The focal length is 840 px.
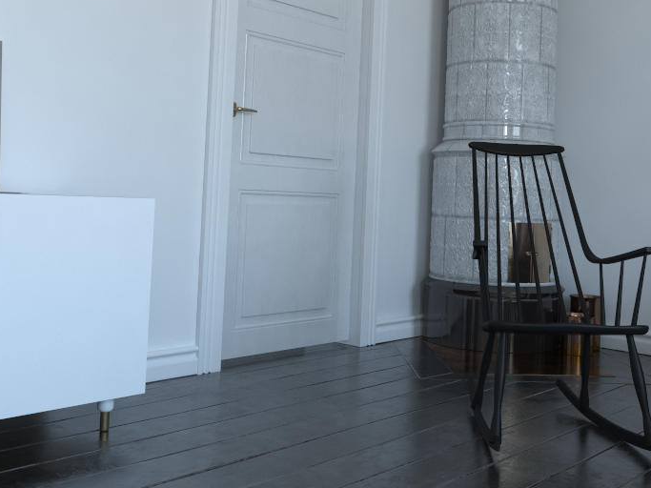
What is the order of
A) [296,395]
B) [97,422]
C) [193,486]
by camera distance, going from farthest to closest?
1. [296,395]
2. [97,422]
3. [193,486]

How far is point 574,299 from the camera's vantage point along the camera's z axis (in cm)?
447

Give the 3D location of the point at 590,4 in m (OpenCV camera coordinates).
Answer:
(1.49, -1.34, 4.56)

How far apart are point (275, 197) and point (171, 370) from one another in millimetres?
944

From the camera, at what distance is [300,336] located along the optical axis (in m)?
4.12

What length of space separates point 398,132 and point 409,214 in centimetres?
46

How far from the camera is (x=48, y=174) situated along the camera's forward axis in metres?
3.02

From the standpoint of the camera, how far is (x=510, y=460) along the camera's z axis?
100 inches

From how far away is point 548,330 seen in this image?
8.57ft

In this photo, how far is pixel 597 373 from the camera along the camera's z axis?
3872 mm

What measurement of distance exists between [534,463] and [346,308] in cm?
193

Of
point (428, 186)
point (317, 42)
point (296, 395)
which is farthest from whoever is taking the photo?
point (428, 186)

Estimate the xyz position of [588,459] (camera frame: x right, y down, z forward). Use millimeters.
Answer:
(795, 648, 2579)

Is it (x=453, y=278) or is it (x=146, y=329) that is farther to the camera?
(x=453, y=278)

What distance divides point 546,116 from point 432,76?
2.31 ft

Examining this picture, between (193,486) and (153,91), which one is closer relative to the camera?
(193,486)

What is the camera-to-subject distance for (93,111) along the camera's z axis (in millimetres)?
3127

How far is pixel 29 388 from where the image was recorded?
95.6 inches

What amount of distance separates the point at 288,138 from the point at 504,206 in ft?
3.88

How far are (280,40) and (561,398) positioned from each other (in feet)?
6.58

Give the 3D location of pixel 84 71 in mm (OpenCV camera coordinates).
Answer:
(-888, -638, 3083)

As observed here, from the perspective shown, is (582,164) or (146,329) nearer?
(146,329)

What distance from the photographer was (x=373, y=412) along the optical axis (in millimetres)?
3055
